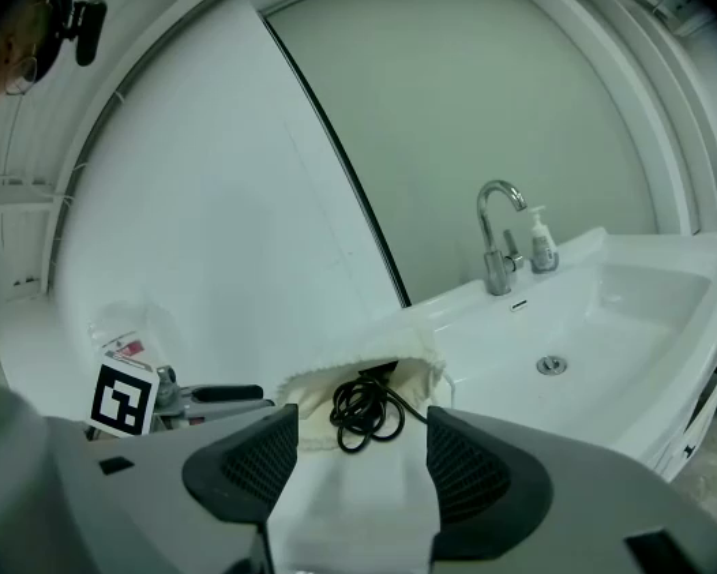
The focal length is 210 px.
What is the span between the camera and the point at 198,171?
57.0cm

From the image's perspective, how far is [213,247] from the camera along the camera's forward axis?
23.76 inches

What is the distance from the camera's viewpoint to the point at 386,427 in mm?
220

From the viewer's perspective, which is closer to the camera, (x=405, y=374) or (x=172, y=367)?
(x=405, y=374)

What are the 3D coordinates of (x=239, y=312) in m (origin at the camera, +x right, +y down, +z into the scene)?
(-0.399, 0.082, 0.626)

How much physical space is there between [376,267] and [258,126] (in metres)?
0.582

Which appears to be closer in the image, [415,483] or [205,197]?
[415,483]

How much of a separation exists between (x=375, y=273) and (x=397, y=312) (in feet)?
0.400

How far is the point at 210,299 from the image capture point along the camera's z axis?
0.636m

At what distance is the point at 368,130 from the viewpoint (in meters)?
0.638

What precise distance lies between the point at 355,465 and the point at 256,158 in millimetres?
759

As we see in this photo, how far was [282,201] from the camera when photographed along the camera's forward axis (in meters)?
0.553

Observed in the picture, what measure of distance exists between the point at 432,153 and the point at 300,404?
80.0cm

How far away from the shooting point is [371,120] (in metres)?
0.633

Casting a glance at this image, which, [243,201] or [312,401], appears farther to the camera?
[243,201]

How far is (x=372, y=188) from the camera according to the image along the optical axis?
2.174ft

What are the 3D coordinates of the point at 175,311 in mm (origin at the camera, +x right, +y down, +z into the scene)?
(-754, 87, 675)

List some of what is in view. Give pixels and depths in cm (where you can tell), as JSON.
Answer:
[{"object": "cord", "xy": [367, 409]}, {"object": "soap bottle", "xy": [543, 242], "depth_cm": 42.5}]
